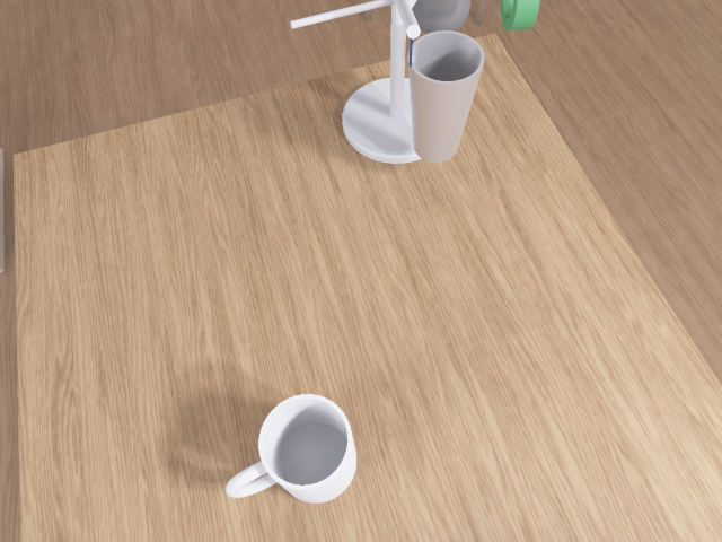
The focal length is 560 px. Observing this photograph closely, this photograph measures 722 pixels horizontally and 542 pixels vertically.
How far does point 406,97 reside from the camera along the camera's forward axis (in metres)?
0.67

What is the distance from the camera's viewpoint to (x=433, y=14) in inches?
23.66

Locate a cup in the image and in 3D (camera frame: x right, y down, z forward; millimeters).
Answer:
(442, 98), at (70, -148, 484)

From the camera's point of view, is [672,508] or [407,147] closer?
[672,508]

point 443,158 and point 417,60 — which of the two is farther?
point 443,158

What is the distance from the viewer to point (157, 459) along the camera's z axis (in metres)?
0.50

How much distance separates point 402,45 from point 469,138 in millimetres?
144

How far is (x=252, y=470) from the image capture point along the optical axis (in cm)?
41.8

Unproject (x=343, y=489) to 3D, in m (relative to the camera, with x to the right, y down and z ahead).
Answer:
(-0.015, 0.183, 0.471)

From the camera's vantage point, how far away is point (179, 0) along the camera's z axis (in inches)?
80.13

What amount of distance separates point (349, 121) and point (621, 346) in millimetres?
379

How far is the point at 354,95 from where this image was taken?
0.68 meters

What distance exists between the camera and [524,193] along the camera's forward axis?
618mm

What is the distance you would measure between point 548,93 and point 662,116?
0.34m

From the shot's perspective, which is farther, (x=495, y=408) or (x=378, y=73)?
(x=378, y=73)

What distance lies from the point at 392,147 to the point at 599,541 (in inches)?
17.00

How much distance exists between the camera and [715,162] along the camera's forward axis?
63.22 inches

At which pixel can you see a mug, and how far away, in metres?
(301, 452), 0.491 metres

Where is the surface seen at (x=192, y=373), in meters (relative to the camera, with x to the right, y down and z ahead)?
(-0.160, 0.097, 0.534)
